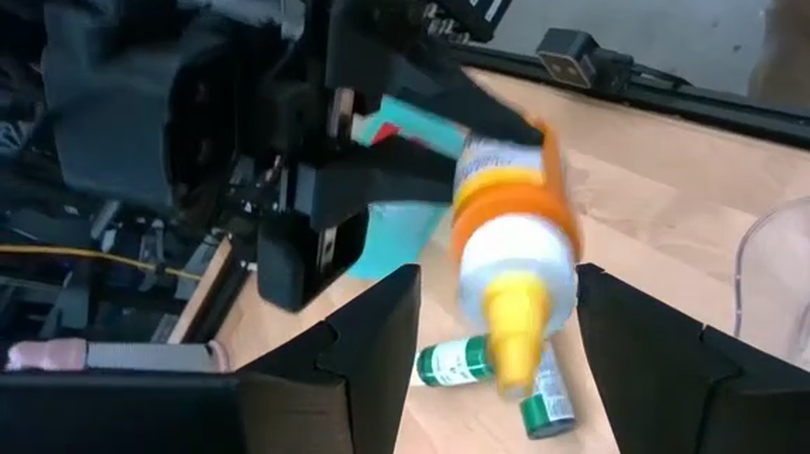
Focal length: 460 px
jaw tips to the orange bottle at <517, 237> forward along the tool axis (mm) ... 8
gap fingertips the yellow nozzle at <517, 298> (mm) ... 7
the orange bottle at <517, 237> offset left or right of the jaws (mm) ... right 6
